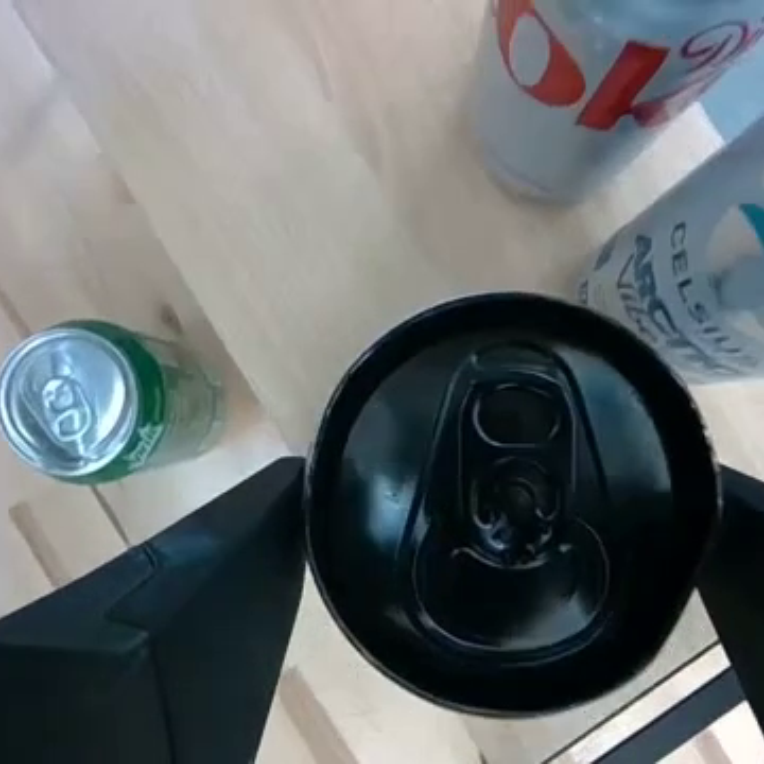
Direction to move the gripper sideways, toward the silver-and-red can at (608, 85): right.
the depth move for the silver-and-red can at (608, 85) to reach the black can at (501, 499), relative to the camera, is closer
best vertical move in the frame to get closer to the silver-and-red can at (608, 85): up
Along the image's vertical axis, the silver-and-red can at (608, 85) is displaced from the black can at (501, 499) in this direction: up.
